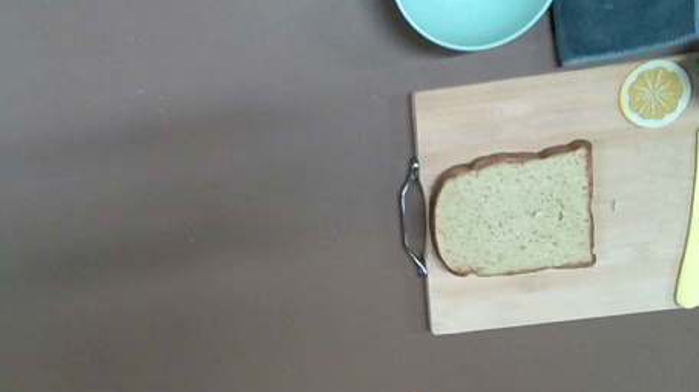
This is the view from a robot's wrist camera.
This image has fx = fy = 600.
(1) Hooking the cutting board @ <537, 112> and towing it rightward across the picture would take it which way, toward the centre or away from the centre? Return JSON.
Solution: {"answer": "away from the centre"}
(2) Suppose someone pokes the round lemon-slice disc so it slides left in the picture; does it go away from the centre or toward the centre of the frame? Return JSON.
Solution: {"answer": "toward the centre"}
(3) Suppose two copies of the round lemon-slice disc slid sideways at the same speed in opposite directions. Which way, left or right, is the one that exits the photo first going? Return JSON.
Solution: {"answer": "right"}
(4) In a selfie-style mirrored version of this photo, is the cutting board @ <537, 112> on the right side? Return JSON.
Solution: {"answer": "no"}
